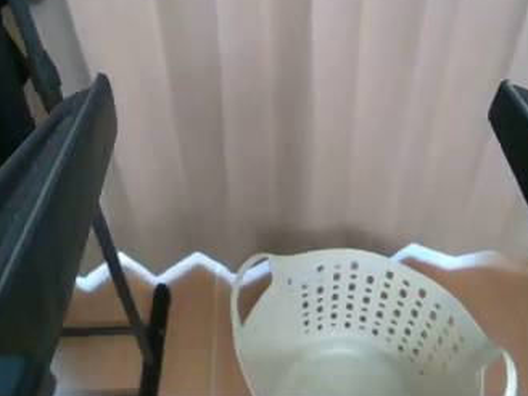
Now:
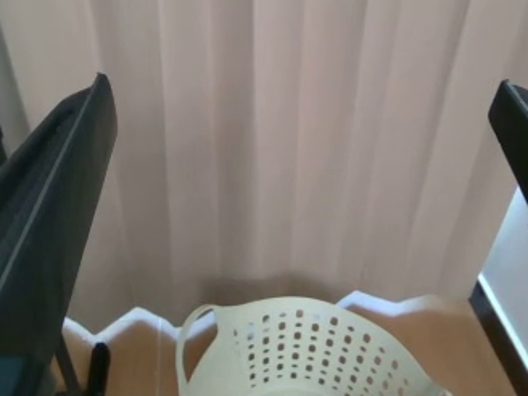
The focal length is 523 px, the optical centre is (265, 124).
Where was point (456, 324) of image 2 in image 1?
[518, 281]
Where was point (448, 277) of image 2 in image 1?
[511, 235]
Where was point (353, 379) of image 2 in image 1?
[407, 332]
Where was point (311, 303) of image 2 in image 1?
[366, 256]
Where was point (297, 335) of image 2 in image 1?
[351, 286]
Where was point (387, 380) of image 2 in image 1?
[442, 336]
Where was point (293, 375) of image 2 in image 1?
[347, 325]
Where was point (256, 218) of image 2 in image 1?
[313, 170]
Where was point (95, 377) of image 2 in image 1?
[157, 315]
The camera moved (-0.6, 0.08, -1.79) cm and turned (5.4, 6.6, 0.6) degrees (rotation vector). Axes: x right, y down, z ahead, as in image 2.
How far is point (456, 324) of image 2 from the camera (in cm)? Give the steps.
In image 1: (518, 281)
Lens distortion: small
Without the rotation = (518, 281) rotated by (-5.4, -6.6, -0.6) degrees = (456, 325)
Parallax in y = 325 - 324 = 1 px, too small to triangulate
Estimated depth ≈ 130.8 cm
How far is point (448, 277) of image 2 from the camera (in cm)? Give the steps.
In image 1: (511, 235)
Lens distortion: small
Without the rotation = (511, 235) rotated by (-5.4, -6.6, -0.6) degrees = (447, 279)
Parallax in y = 279 - 277 = 2 px, too small to triangulate
Estimated depth ≈ 130.9 cm
